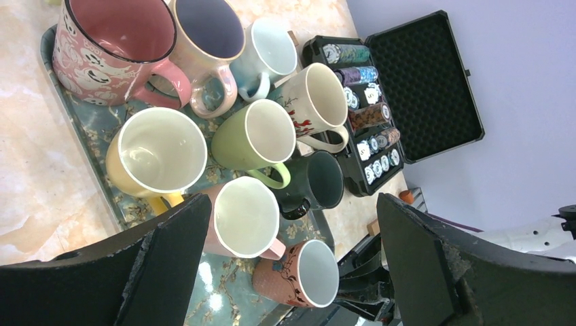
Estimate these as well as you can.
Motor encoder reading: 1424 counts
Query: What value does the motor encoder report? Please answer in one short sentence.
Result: The motor encoder reports 1424 counts.
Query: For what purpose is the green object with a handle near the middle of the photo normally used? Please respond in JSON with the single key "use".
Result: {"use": "holding beverages for drinking"}
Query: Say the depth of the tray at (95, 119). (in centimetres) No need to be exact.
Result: about 32 cm
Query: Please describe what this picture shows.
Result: The picture shows a group of variously coloured mugs on a tray, beside an open black case holding small colourful items, with two dark gripper fingers in the foreground.
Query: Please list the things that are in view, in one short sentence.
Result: In view are several mugs, a tray, an open black case with small round items, a light patterned surface and two dark gripper fingers.
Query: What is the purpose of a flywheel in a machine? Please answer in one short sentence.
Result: A flywheel stores rotational energy and helps to keep a machine's speed steady.
